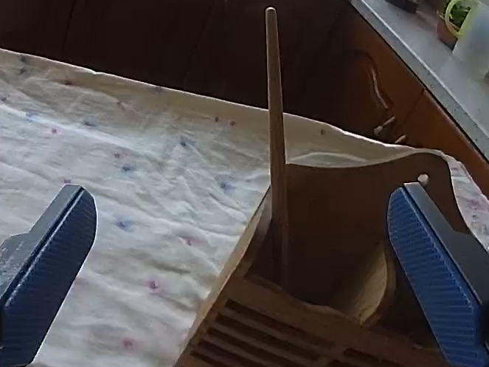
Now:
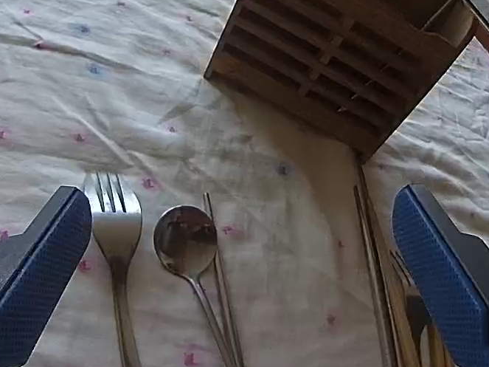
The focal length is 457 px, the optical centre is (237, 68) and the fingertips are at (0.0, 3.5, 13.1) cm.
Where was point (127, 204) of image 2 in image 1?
out of view
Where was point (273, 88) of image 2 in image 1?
out of view
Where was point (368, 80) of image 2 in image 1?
out of view
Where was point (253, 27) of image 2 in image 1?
[225, 344]
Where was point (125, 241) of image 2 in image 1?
out of view
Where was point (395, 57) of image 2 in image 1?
out of view
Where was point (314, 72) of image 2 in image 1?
out of view
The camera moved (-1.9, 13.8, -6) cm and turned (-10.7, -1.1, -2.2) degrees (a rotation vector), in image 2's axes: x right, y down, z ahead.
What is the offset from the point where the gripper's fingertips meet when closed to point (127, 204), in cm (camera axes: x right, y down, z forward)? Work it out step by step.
Match in image 1: out of view, so can't triangulate
Depth by eye ~ 21.9 cm
Right of the camera ~ -5.5 cm
Down from the camera ~ 6.9 cm
From the fingertips = (right, down, depth) - fingertips = (-5.5, 6.9, 21.9) - (0.0, 3.5, 13.1) = (-5.5, 3.4, 8.8) cm
If I closed now, would that point be between the fingertips? no
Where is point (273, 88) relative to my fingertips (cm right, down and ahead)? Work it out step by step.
Match in image 1: out of view, so can't triangulate
Depth by eye ~ 32.7 cm
Right of the camera = (x - centre x) * depth / focal length = (273 - 237) * 32.7 / 457 = 2.6 cm
Down from the camera = (y - centre y) * depth / focal length = (88 - 68) * 32.7 / 457 = 1.4 cm
From the fingertips = (right, down, depth) - fingertips = (2.6, 1.4, 32.7) - (0.0, 3.5, 13.1) = (2.6, -2.1, 19.6) cm
If I closed now, would that point be between the fingertips? no
